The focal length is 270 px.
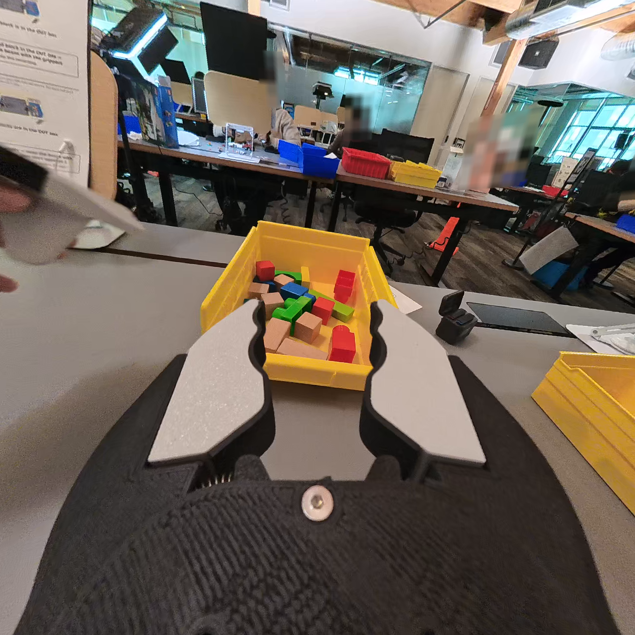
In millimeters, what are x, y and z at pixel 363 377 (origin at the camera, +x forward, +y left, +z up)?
(295, -51, -66)

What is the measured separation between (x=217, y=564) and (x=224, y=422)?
0.030 m

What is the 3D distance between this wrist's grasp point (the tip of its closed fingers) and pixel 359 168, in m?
1.769

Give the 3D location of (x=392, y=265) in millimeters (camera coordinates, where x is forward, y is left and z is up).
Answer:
(2566, -718, 502)

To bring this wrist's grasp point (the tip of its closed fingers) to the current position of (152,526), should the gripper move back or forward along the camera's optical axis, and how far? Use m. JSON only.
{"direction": "back", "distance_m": 0.098}

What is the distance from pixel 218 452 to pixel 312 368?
0.228 meters

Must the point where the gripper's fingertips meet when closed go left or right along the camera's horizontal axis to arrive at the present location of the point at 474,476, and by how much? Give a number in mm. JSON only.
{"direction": "right", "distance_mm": 34}

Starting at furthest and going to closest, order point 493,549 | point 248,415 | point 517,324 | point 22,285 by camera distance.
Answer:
1. point 517,324
2. point 22,285
3. point 248,415
4. point 493,549

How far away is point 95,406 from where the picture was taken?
0.875 ft

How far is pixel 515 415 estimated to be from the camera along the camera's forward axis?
0.443 meters

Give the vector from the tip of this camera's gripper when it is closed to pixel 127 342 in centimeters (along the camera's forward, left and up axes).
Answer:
(19.5, 24.3, -3.9)

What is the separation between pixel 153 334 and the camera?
1.170ft

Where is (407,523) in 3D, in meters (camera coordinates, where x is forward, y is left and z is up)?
(0.047, -0.016, -0.036)

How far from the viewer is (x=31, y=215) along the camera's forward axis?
16.1 cm

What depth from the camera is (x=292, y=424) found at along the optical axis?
11.32 inches

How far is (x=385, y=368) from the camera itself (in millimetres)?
85

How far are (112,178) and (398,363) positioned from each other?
543 mm

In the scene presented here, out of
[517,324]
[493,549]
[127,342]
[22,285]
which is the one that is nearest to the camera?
[493,549]

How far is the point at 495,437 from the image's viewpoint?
0.215 feet

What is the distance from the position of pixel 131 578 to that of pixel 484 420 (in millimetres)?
79

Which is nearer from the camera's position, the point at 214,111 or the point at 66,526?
the point at 66,526

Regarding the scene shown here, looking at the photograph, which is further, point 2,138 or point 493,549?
point 2,138

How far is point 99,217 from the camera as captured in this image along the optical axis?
0.569ft

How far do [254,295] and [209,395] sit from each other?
35.6 cm

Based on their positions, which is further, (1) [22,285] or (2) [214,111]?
(2) [214,111]

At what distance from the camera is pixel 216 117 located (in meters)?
1.466

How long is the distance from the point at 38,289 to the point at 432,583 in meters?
0.555
